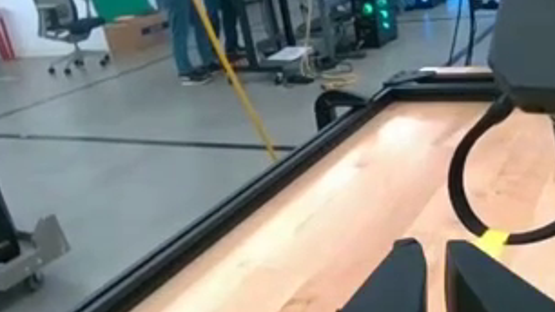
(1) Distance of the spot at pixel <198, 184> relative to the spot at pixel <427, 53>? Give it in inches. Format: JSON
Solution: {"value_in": 94.0}
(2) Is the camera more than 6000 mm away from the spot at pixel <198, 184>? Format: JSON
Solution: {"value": false}
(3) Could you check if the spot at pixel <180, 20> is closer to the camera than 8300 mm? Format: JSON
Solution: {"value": true}
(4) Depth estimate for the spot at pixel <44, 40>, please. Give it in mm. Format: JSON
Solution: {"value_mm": 6499}
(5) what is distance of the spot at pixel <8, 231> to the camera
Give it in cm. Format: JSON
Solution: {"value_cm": 240.1}
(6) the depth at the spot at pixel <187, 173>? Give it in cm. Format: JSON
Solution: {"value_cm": 318.1}
